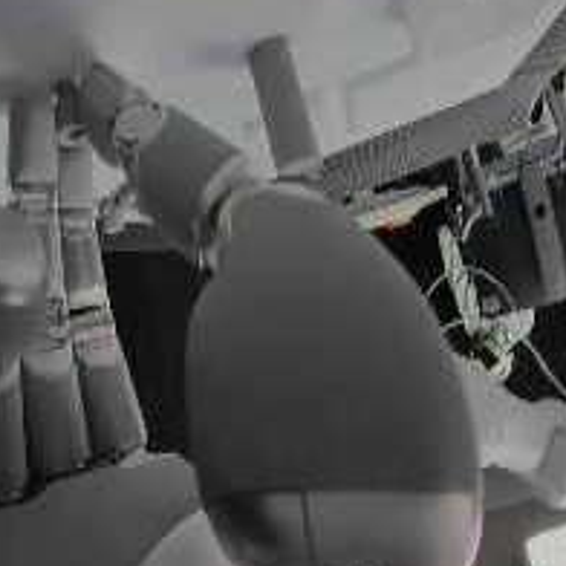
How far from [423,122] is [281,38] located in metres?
0.31

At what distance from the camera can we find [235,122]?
0.714 feet

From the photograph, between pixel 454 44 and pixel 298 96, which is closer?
pixel 298 96

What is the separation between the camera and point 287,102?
0.13 metres

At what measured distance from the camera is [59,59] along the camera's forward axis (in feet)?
0.30

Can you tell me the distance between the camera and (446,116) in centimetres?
40.6

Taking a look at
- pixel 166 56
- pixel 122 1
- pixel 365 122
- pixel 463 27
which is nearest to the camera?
pixel 122 1

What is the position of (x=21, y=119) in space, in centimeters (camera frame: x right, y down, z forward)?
(-7.8, -4.0, 9.4)

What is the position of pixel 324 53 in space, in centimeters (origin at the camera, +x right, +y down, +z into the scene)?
(2.4, -8.8, 17.9)

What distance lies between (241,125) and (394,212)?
52.88 inches

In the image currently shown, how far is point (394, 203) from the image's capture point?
1386 millimetres

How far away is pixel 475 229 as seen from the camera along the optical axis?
1264mm

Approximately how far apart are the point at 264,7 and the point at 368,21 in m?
0.07

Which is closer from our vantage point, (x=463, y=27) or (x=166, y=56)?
(x=166, y=56)

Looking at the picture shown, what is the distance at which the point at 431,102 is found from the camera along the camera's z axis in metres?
0.32

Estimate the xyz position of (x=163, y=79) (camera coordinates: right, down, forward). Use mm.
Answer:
(-40, -59, 126)

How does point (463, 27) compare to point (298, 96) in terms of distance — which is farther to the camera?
point (463, 27)

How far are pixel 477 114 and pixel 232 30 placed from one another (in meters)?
0.43

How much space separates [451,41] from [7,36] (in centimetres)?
22.3

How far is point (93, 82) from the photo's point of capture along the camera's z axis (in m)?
0.10

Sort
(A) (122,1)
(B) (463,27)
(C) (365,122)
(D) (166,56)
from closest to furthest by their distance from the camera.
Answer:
(A) (122,1), (D) (166,56), (B) (463,27), (C) (365,122)

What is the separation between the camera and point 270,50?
0.13 metres

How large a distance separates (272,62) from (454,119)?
0.38 metres
